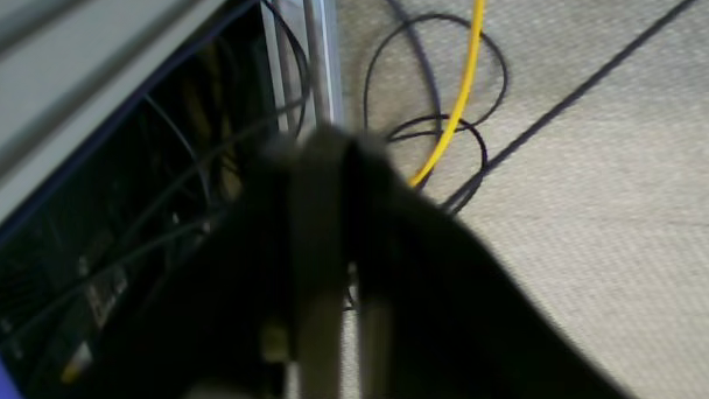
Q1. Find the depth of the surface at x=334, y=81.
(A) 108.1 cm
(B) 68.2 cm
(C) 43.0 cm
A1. (B)

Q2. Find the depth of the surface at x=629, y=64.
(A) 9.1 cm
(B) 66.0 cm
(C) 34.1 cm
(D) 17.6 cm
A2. (B)

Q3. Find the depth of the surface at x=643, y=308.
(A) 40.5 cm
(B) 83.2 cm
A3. (B)

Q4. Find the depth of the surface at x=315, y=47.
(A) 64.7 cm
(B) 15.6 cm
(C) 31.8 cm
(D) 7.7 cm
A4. (A)

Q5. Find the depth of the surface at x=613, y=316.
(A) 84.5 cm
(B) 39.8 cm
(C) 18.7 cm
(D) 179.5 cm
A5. (A)

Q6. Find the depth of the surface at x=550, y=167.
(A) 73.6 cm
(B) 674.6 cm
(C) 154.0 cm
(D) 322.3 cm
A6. (A)

